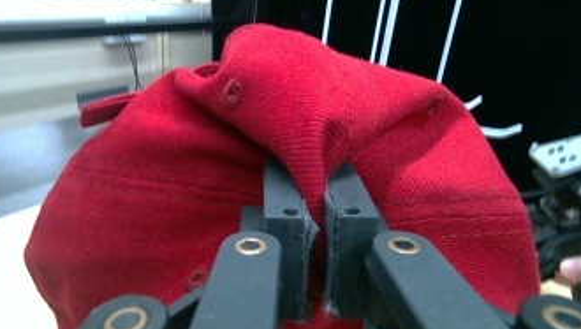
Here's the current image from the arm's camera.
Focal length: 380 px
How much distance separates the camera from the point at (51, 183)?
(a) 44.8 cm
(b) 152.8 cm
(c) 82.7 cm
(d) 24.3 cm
(b) 152.8 cm
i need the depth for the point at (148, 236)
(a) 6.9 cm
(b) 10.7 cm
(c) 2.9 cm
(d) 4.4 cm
(b) 10.7 cm
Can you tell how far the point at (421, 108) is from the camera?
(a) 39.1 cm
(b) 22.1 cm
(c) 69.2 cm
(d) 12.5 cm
(d) 12.5 cm
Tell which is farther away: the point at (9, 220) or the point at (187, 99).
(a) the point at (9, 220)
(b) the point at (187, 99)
(a) the point at (9, 220)
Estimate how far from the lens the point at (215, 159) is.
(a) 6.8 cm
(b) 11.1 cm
(b) 11.1 cm
